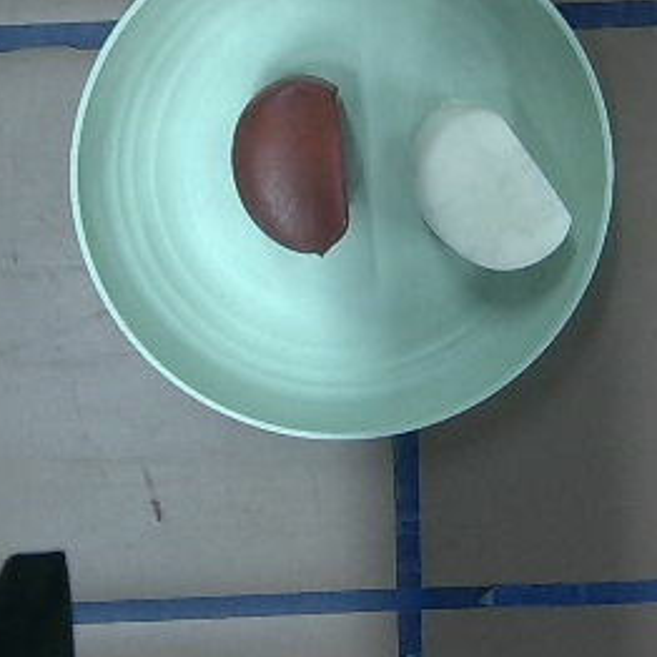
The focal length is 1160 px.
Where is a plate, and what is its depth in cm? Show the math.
Pixel: (384, 334)
Endpoints: (71, 173), (610, 173)
Size in the image = 610 - 71 = 539 px
Real size ≈ 19.7 cm
Distance from the camera = focal length * real size / size in the image = 1160 * 19.7 / 539 = 42.4 cm
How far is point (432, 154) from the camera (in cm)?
41.9
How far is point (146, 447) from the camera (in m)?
0.473
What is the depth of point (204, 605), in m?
0.486
